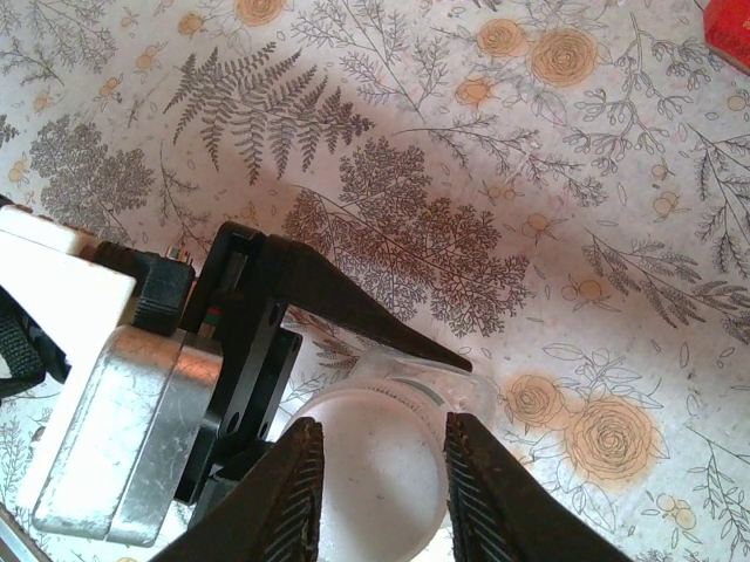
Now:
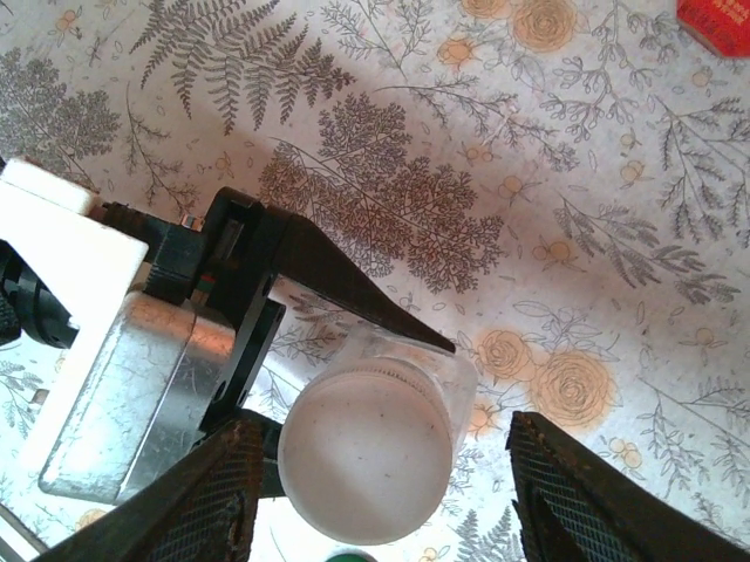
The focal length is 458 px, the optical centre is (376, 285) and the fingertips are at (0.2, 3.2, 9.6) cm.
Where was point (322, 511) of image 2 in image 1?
out of view
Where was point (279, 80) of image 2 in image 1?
[301, 129]
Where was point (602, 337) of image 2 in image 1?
[643, 382]
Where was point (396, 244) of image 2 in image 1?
[419, 287]
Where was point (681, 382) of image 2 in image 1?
[736, 432]
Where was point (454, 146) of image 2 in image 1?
[475, 186]
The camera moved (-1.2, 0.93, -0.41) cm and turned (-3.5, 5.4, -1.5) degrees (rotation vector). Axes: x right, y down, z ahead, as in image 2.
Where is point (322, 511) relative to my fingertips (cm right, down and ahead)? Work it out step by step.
Same point in image 1: out of view, so can't triangulate
Depth by eye ≈ 10.1 cm
Right of the camera = (x - centre x) * depth / focal length = (322 - 376) * 10.1 / 458 = -1.2 cm
Down from the camera = (y - centre y) * depth / focal length = (511 - 285) * 10.1 / 458 = 5.0 cm
Offset = (right, down, depth) - fingertips = (-1.2, 5.0, 10.1) - (0.2, 3.2, 9.6) = (-1.4, 1.8, 0.5) cm
Between the fingers? no
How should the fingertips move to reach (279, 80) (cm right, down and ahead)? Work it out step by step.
Same point in image 1: (301, 129)
Lens distortion: small
Corrected for the turn = (301, 129) rotated by (3.5, -5.4, 1.5) degrees = (258, 91)
Shift in x = 258 - 279 = -21 px
Pixels from centre = 258 - 376 = -118 px
Depth = (focal length * move right - pixels from centre * move ahead) / shift = (458 * (-1.2) - (-118) * (-0.41)) / (-21) = (-549.6 - 48.38) / (-21) = -597.98 / (-21) = 28.5 cm
Right of the camera ≈ -6.1 cm
Down from the camera ≈ -12.9 cm
Offset = (right, down, depth) - fingertips = (-6.1, -12.9, 28.5) - (0.2, 3.2, 9.6) = (-6.3, -16.1, 18.9) cm
Between the fingers? no
